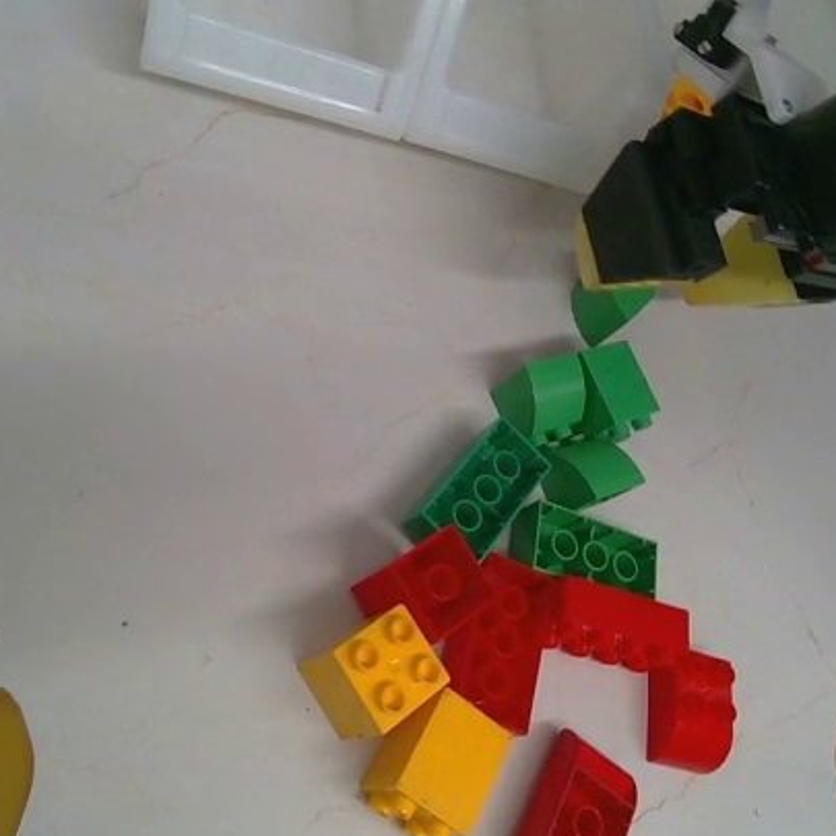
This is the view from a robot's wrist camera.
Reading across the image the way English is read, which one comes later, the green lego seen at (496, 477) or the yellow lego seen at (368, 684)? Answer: the green lego
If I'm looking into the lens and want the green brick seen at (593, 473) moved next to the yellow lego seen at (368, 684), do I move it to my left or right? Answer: right
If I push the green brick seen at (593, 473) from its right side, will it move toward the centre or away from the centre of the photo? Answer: toward the centre
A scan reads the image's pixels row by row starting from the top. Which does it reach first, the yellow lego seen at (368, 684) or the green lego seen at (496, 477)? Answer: the green lego
